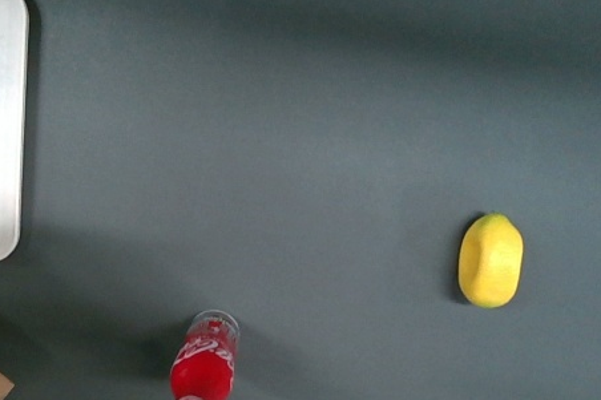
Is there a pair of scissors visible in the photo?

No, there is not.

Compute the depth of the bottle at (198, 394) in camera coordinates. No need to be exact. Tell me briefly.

Somewhere near 38 centimeters.

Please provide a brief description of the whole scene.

A plain grey surface is seen from above, with a yellow fruit on the right and a red drink bottle near the bottom edge. Part of a silver object with rounded corners is visible at the left edge, and a small brown corner appears at the lower left.

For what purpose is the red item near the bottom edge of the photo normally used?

It is normally used to hold a drink.

